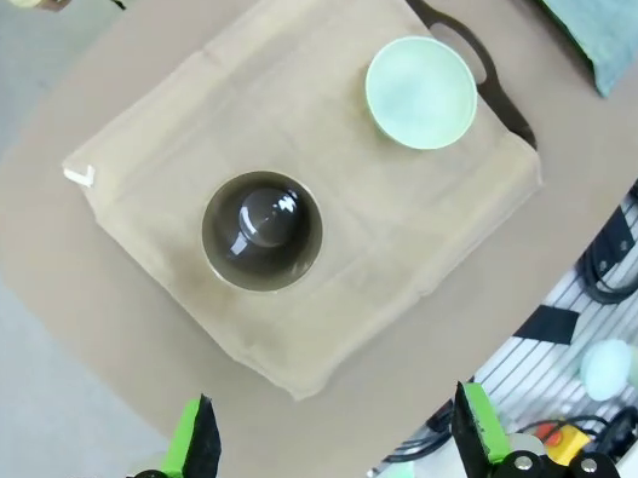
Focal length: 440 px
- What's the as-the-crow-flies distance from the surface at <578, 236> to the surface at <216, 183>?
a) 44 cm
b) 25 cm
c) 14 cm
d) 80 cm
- a)
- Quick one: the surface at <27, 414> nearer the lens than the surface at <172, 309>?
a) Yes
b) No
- b)
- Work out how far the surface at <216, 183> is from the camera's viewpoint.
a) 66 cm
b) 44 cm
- b)
